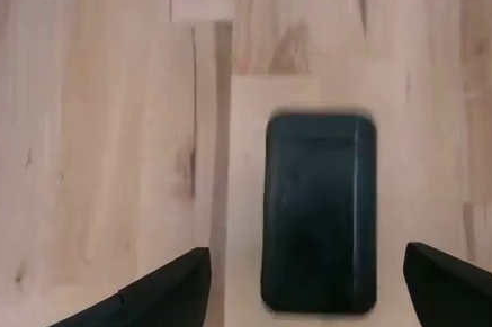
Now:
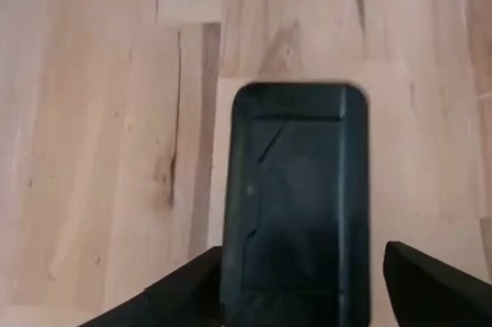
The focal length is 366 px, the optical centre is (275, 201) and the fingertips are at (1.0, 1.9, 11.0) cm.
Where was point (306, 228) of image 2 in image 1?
[327, 227]
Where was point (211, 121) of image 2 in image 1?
[226, 117]
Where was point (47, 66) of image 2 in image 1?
[68, 63]
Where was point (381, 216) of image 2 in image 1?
[383, 208]
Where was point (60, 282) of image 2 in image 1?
[94, 265]
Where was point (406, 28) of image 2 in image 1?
[405, 28]
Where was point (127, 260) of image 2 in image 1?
[155, 244]
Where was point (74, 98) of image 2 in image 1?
[96, 94]
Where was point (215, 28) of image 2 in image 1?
[227, 27]
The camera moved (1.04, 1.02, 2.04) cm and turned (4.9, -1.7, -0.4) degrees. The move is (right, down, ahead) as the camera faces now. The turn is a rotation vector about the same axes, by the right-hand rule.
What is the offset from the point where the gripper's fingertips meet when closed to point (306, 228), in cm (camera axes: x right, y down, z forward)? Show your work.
Same point in image 1: (327, 227)
Lens distortion: small
With the camera's turn undone = (327, 227) rotated by (-4.9, 1.7, 0.4) degrees = (338, 259)
Disparity in x = 338 - 306 = 32 px
Pixels from centre = 338 - 275 = 63 px
Depth = (focal length * move right - pixels from centre * move ahead) / disparity = (366 * 1.04 - 63 * 2.04) / 32 = (380.64 - 128.52) / 32 = 252.12 / 32 = 7.9 cm
Right of the camera = (x - centre x) * depth / focal length = (306 - 275) * 7.9 / 366 = 0.7 cm
Down from the camera = (y - centre y) * depth / focal length = (228 - 201) * 7.9 / 366 = 0.6 cm
Offset = (right, down, depth) - fingertips = (0.7, 0.6, 7.9) - (1.0, 1.9, 11.0) = (-0.3, -1.3, -3.1) cm
Between the fingers? no
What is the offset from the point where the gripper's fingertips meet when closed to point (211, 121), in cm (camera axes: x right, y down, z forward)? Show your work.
Same point in image 1: (226, 117)
Lens distortion: small
With the camera's turn undone = (226, 117) rotated by (-4.9, 1.7, 0.4) degrees = (238, 149)
Disparity in y = 149 - 121 = 28 px
Pixels from centre = 149 - 201 = -52 px
Depth = (focal length * move down - pixels from centre * move ahead) / disparity = (366 * 1.02 - (-52) * 2.04) / 28 = (373.32 - (-106.08)) / 28 = 479.4 / 28 = 17.1 cm
Right of the camera = (x - centre x) * depth / focal length = (211 - 275) * 17.1 / 366 = -3.0 cm
Down from the camera = (y - centre y) * depth / focal length = (121 - 201) * 17.1 / 366 = -3.7 cm
Offset = (right, down, depth) - fingertips = (-3.0, -3.7, 17.1) - (1.0, 1.9, 11.0) = (-4.0, -5.6, 6.1) cm
Between the fingers? no
